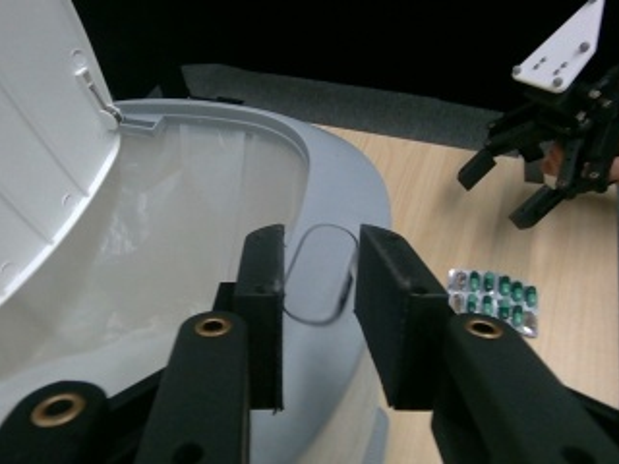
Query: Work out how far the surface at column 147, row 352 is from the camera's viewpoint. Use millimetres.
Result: 241 mm
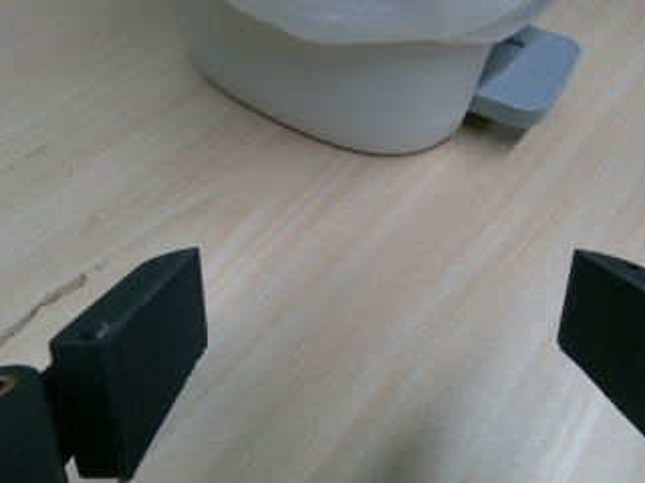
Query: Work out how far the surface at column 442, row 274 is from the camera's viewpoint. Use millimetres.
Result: 176 mm
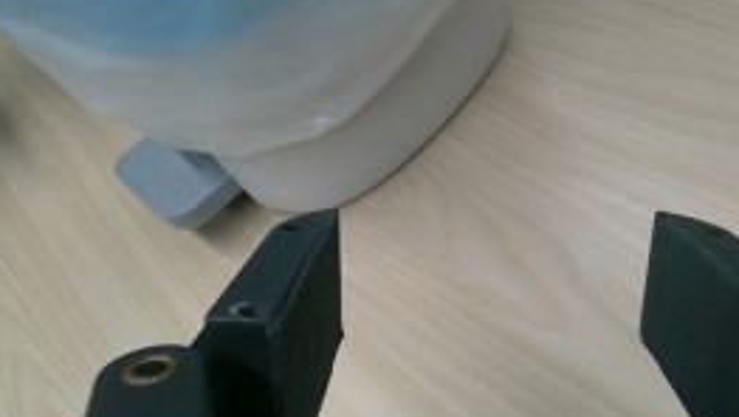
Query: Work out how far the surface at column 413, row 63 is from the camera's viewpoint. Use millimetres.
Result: 249 mm
